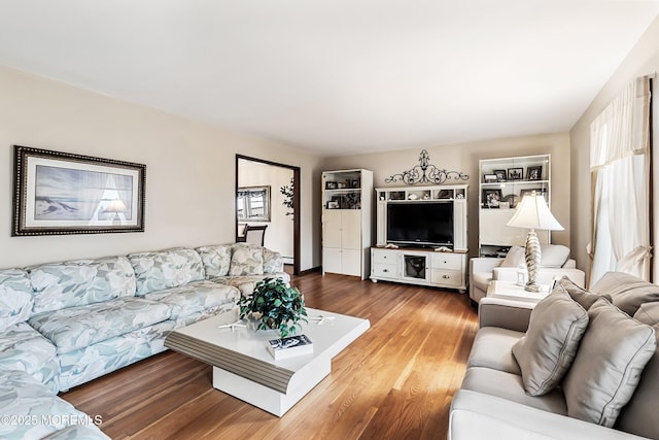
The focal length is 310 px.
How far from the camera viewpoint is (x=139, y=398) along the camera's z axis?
6.53 feet

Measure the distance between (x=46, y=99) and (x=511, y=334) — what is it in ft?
13.2

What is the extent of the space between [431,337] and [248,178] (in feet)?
19.0

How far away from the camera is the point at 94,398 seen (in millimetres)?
1991

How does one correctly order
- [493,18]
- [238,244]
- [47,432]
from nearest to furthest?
[47,432] → [493,18] → [238,244]

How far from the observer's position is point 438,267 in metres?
4.86

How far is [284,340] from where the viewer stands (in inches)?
70.3

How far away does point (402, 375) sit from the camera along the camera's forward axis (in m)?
2.28

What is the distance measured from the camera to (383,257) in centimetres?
531

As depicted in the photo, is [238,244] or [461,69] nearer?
[461,69]

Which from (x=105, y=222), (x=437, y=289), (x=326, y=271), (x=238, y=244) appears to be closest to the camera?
(x=105, y=222)

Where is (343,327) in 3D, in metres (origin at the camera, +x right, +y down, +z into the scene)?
(0.10, 0.75, 2.16)

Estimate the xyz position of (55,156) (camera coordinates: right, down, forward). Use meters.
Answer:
(-2.39, -0.56, 2.70)

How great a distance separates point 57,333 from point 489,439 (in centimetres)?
249

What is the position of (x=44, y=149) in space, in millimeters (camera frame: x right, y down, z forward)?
(-2439, -600, 2654)

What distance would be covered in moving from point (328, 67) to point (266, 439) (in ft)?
8.31

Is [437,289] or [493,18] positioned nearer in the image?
[493,18]

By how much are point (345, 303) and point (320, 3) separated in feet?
10.9

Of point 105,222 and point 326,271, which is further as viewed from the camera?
point 326,271

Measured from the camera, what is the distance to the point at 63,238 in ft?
9.18

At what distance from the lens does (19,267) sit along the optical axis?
2.52 metres

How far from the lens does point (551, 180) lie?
4508 millimetres

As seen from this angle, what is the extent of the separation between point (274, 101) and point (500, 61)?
2.07 meters
